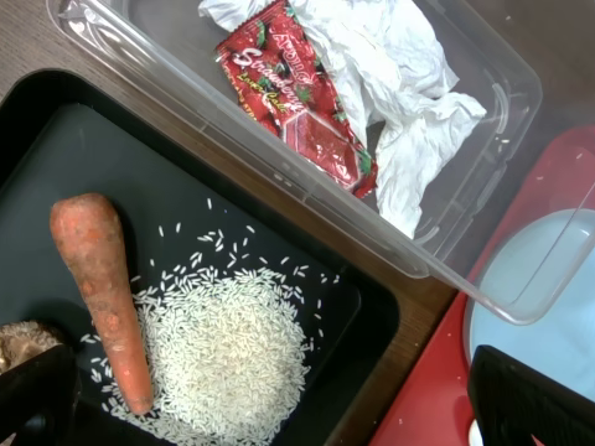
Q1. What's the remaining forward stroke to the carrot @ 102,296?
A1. about 4.8 inches

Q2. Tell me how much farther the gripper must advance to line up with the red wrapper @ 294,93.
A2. about 7.8 inches

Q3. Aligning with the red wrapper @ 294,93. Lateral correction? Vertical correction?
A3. 0.5 inches to the right, 1.3 inches up

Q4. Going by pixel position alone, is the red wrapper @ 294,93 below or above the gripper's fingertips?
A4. above

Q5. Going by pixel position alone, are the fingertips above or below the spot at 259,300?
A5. below

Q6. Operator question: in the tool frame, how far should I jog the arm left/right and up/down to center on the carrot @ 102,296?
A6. 4.0 inches to the left, 2.8 inches down

